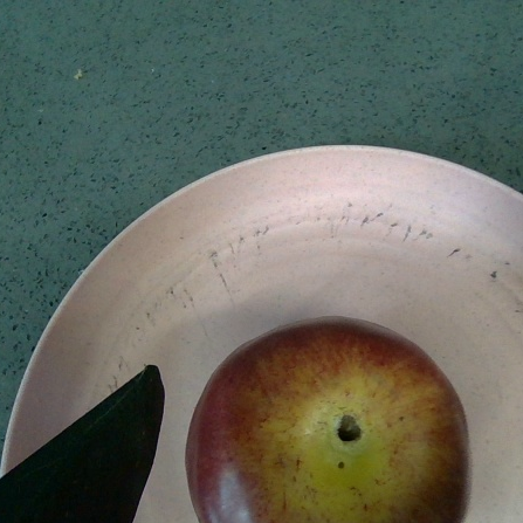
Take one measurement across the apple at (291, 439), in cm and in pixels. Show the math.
Physical size ≈ 6.8 cm
Opposite edges: (187, 439), (467, 439)
Size in the image = 467 − 187 = 280 px
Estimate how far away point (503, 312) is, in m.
0.18
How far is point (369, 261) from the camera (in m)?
0.20
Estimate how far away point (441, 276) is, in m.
0.20
